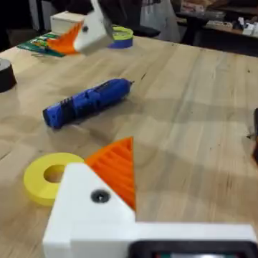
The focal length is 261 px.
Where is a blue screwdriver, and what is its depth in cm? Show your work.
Position in the image: (85, 104)
Edges: (84, 90), (93, 113)
Span in the image = √((93 − 84)² + (113 − 90)²) = 25 px
Physical span ≈ 4.9 cm
Distance = focal length × physical span / span in the image = 261 × 4.9 / 25 = 51.2 cm
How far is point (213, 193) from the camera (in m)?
0.377
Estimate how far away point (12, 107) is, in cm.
52.3
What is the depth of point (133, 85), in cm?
64.2
